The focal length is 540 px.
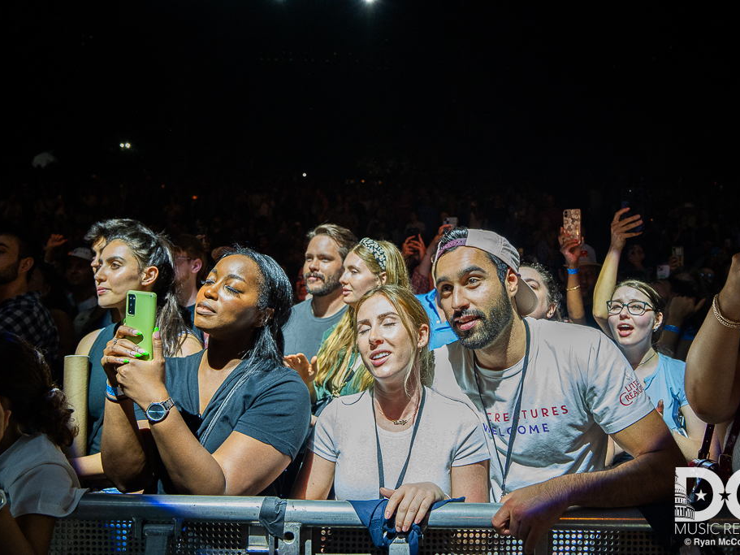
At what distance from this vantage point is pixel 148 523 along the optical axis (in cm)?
149

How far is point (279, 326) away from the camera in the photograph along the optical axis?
228 cm

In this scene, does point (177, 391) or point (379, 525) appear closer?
point (379, 525)

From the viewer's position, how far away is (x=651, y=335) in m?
3.17

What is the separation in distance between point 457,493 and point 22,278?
2879 mm

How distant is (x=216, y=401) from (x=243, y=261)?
579 mm

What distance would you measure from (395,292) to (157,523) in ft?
3.49

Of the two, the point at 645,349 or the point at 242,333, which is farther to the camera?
the point at 645,349

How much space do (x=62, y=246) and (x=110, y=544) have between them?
22.1 ft

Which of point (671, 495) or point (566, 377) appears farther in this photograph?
point (566, 377)

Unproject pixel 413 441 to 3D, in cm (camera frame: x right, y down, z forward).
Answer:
(14, 54, 177)

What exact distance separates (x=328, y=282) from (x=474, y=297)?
5.20 feet

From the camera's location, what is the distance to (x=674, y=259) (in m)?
5.55

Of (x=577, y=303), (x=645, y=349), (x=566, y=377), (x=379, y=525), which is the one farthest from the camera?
(x=577, y=303)

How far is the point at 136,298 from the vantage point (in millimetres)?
1752

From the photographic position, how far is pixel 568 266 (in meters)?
4.05

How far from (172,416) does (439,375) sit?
1.06 metres

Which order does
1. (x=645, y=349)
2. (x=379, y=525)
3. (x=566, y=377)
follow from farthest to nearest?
(x=645, y=349) → (x=566, y=377) → (x=379, y=525)

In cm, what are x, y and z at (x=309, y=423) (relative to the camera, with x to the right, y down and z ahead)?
(-22, 53, 194)

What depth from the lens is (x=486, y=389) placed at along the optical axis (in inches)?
83.9

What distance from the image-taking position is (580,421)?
2.01 metres

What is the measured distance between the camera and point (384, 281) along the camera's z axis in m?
3.24

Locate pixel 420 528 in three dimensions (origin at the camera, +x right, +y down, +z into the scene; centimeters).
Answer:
(14, 68, 146)
